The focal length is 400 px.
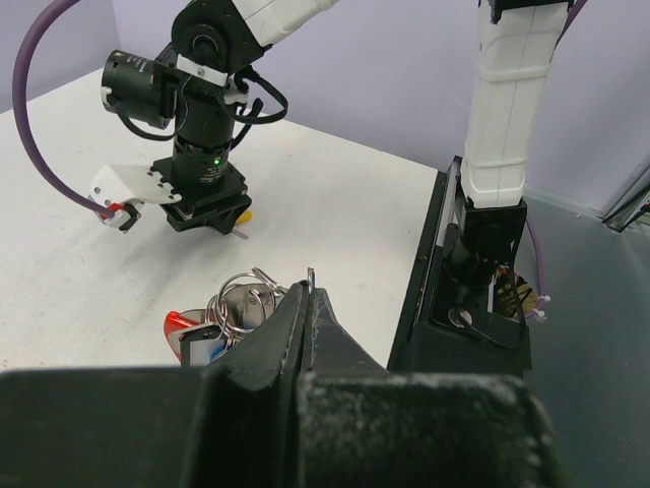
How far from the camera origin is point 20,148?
0.584m

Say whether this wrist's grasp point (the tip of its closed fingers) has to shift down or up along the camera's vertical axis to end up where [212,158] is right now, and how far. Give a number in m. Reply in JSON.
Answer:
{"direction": "up", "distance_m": 0.108}

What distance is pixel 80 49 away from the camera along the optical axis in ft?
2.486

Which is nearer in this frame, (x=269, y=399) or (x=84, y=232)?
(x=269, y=399)

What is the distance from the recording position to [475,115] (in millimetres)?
370

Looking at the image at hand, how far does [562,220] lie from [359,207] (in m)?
0.358

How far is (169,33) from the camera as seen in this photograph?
78.0 centimetres

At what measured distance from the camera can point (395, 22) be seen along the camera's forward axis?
639 millimetres

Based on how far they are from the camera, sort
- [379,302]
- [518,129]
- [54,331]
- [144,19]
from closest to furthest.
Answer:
[518,129], [54,331], [379,302], [144,19]

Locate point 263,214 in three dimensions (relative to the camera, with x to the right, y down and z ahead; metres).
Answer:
(-0.084, -0.049, 0.570)

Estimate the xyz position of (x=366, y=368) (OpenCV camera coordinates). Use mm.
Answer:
(8, 22, 75)

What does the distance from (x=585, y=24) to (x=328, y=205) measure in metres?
0.440

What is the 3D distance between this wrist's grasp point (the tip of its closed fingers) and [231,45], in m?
0.252

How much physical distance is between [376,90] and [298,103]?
0.159 meters

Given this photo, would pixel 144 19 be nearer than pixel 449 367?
No

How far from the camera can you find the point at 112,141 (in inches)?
24.89

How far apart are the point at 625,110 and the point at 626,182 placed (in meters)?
0.125

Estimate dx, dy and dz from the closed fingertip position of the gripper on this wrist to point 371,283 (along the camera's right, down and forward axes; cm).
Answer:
(6.6, 2.7, 36.1)

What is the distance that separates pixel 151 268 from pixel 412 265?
33.4 cm

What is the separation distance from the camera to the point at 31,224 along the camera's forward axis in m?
0.489

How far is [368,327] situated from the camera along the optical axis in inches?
18.22

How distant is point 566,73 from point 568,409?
480mm

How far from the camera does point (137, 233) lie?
50.6 centimetres

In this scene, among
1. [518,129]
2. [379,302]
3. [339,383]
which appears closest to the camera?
[339,383]

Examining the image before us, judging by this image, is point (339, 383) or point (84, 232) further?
point (84, 232)

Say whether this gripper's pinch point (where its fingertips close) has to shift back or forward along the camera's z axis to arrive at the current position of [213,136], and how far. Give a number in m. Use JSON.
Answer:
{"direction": "forward", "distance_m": 0.231}

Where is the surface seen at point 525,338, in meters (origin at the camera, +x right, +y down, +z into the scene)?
(0.248, 0.109, 0.484)
